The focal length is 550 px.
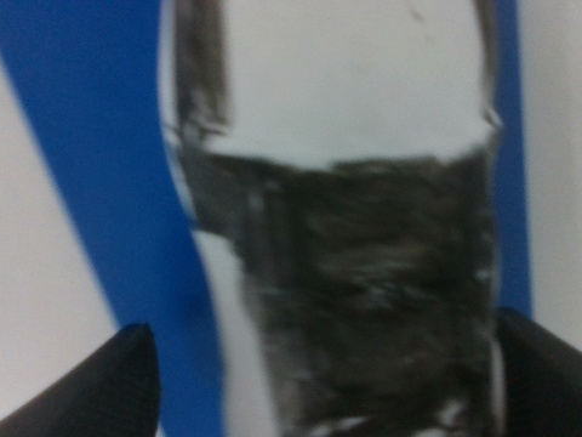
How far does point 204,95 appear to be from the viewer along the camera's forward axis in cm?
8.2

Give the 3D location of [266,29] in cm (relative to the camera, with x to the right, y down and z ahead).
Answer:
(-0.4, -2.7, 7.9)

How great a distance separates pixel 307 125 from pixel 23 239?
73mm

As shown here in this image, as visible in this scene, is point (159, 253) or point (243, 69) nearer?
point (243, 69)

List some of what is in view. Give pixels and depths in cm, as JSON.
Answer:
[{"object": "shoe", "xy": [335, 244], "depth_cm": 8.6}, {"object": "mat", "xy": [106, 182], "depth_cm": 11.8}]

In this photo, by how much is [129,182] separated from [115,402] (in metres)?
0.047

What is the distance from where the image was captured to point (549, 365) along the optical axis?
9.1 cm

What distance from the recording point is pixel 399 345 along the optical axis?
0.305ft

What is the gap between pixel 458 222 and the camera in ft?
0.295

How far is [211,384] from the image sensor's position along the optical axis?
5.51 inches

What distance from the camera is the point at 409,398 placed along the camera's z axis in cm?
9.5

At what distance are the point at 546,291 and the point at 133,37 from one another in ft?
0.361

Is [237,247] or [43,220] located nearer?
[237,247]

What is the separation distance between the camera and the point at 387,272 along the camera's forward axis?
8.9 centimetres

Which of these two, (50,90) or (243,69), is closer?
(243,69)

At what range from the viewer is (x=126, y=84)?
0.111 m

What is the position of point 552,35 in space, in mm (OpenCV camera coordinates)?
(52, -36, 107)

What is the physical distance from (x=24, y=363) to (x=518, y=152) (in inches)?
4.82
